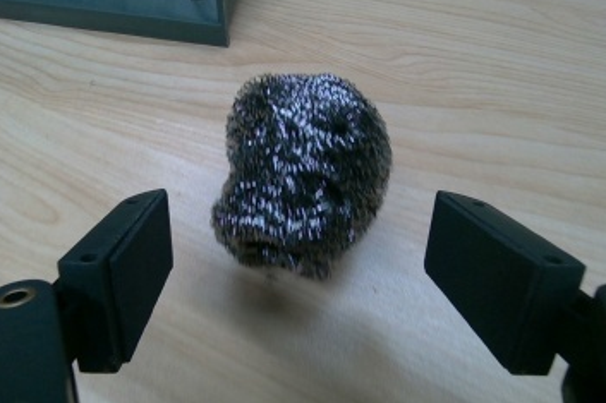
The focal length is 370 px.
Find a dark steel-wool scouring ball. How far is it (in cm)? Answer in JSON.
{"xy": [301, 170], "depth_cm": 10.2}
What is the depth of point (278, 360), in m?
0.120
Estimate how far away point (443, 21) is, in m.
0.214
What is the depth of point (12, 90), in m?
0.192
